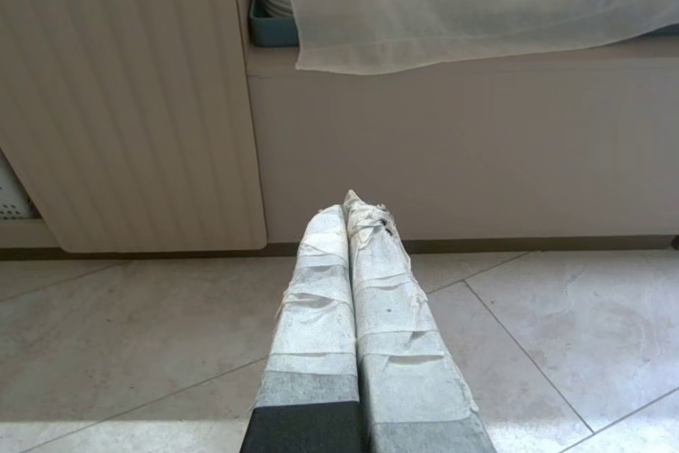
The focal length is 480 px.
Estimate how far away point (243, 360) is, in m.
0.809
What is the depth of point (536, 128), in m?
0.729
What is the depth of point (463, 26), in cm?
66.3
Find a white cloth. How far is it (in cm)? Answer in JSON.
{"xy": [382, 25], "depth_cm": 63.6}
